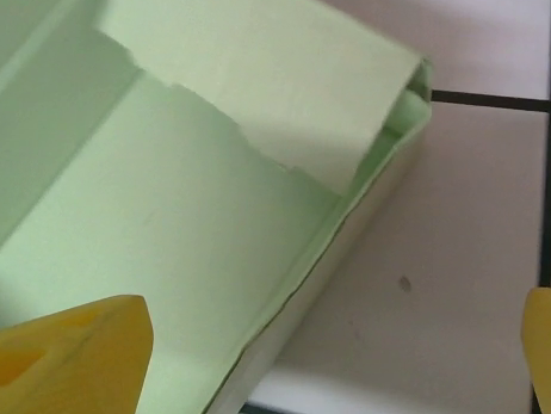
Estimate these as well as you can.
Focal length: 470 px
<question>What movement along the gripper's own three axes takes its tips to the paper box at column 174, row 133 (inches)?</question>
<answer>2.1 inches to the left, 0.1 inches up and 3.1 inches forward.</answer>
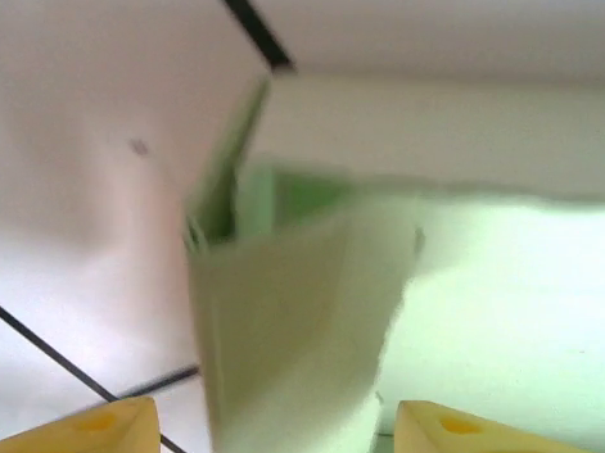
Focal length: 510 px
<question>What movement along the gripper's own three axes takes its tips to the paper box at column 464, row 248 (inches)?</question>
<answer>1.5 inches to the right, 1.0 inches up and 0.9 inches forward.</answer>
